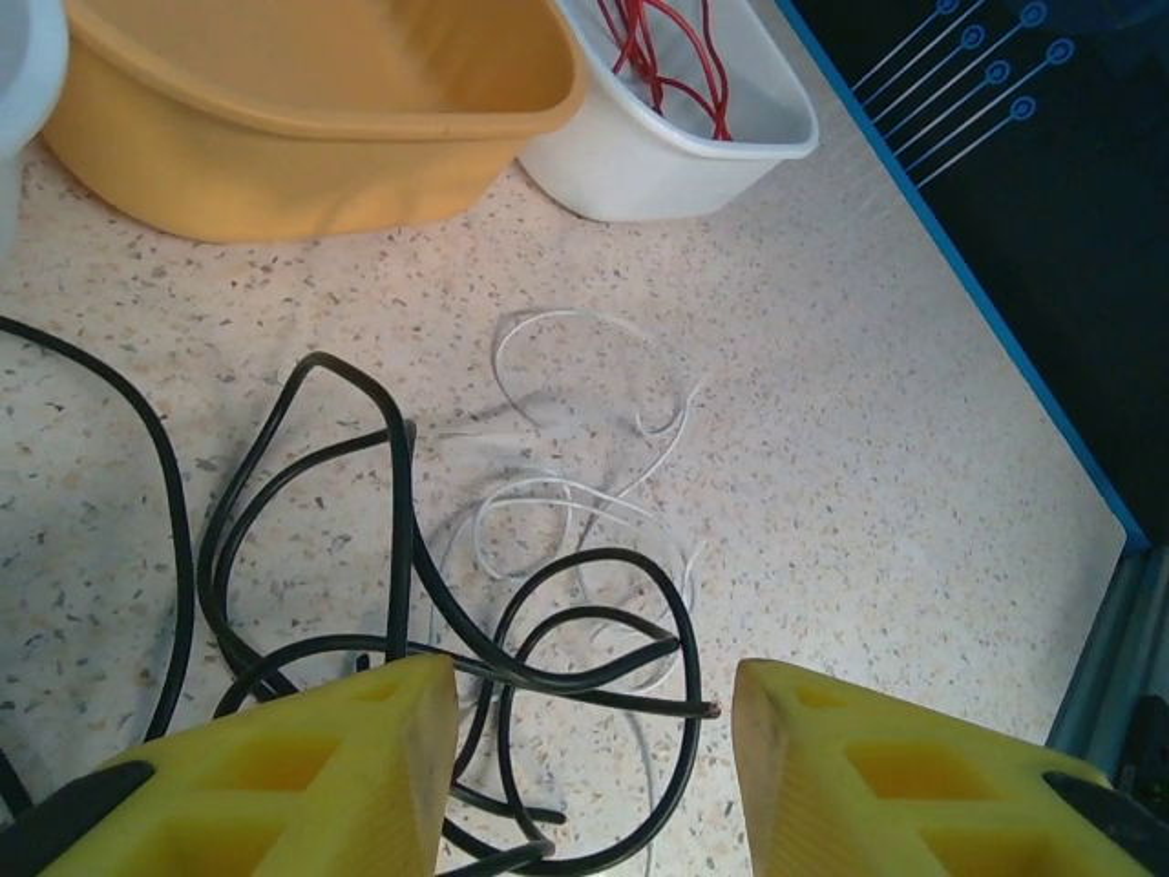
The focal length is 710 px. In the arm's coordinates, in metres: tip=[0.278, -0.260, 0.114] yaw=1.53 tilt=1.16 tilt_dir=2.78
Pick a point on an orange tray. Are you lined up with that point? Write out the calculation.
Orange tray: at (225, 119)
Spot straight below the gripper: (340, 783)
Error right in the image ≈ -0.070 m
Error up in the image ≈ 0.116 m
Image right, in the arm's axes = (cos(yaw), sin(yaw)) = (cos(1.53), sin(1.53)) = (0.041, 0.999)
Image up, in the arm's axes = (-sin(yaw), cos(yaw)) = (-0.999, 0.041)
Move = error right × image right + error up × image up = -0.070 × (0.041, 0.999) + 0.116 × (-0.999, 0.041) = (-0.119, -0.065) m
Target = tip + move = (0.278, -0.260) + (-0.119, -0.065) = (0.159, -0.325) m
Distance to move = √((-0.119)² + (-0.065)²) = 0.136 m
Lined up (within 0.02 m)? 0.136 ≥ 0.02, so no
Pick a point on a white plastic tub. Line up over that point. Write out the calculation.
White plastic tub: at (618, 165)
Spot straight below the gripper: (340, 783)
Error right in the image ≈ 0.051 m
Error up in the image ≈ 0.218 m
Image right, in the arm's axes = (cos(yaw), sin(yaw)) = (cos(1.53), sin(1.53)) = (0.041, 0.999)
Image up, in the arm's axes = (-sin(yaw), cos(yaw)) = (-0.999, 0.041)
Move = error right × image right + error up × image up = 0.051 × (0.041, 0.999) + 0.218 × (-0.999, 0.041) = (-0.216, 0.060) m
Target = tip + move = (0.278, -0.260) + (-0.216, 0.060) = (0.062, -0.200) m
Distance to move = √((-0.216)² + 0.060²) = 0.224 m
Lined up already (within 0.02 m)? 0.224 ≥ 0.02, so no
